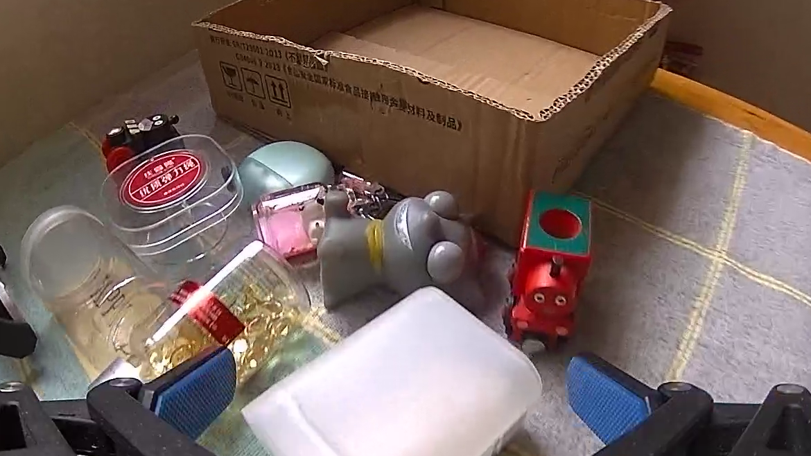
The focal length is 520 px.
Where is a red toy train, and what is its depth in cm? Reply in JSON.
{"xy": [550, 269], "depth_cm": 18.7}
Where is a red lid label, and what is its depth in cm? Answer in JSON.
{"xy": [164, 179], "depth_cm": 25.1}
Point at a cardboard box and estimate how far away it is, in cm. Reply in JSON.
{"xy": [476, 78], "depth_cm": 35.4}
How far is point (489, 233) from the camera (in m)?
0.257
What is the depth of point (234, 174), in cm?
26.1
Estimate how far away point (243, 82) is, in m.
0.315
